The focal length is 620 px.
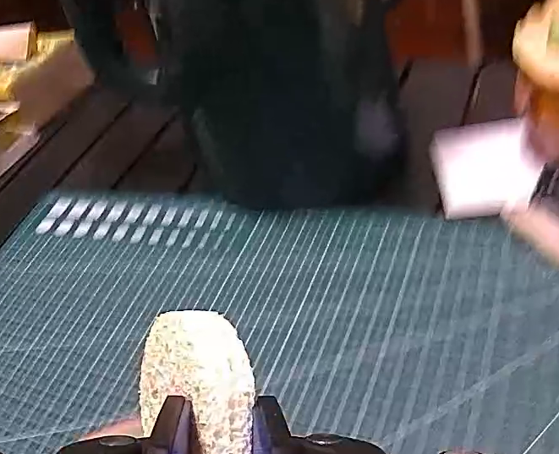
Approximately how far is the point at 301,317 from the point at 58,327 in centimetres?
14.3

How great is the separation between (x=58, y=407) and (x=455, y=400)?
19.5 centimetres

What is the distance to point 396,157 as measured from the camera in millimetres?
384

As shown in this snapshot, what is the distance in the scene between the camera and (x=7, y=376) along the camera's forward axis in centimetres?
32.3

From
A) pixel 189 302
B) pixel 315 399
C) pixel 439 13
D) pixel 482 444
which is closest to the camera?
pixel 482 444

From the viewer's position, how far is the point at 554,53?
0.308m

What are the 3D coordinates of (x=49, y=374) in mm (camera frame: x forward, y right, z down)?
(317, -124, 80)

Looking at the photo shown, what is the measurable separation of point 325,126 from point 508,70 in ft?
0.643

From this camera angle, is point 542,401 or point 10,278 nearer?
point 542,401

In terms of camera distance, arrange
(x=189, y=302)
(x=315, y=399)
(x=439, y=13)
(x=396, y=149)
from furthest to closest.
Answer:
(x=439, y=13) > (x=396, y=149) > (x=189, y=302) > (x=315, y=399)

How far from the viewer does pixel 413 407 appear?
0.846 feet

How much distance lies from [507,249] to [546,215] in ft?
0.093

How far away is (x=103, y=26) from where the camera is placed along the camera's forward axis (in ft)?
1.265

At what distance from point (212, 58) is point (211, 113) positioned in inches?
1.43

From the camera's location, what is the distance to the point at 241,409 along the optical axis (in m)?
0.119

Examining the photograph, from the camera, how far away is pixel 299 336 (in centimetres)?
30.3

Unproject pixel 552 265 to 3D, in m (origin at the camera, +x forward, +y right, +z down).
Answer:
(0.296, 0.138, 0.018)

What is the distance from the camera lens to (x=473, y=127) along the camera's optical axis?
1.328ft

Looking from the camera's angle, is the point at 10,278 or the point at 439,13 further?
the point at 439,13

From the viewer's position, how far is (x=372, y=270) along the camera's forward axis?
12.81 inches

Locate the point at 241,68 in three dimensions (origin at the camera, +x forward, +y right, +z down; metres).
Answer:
(0.330, -0.019, -0.085)

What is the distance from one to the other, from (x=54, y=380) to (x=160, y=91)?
7.53 inches
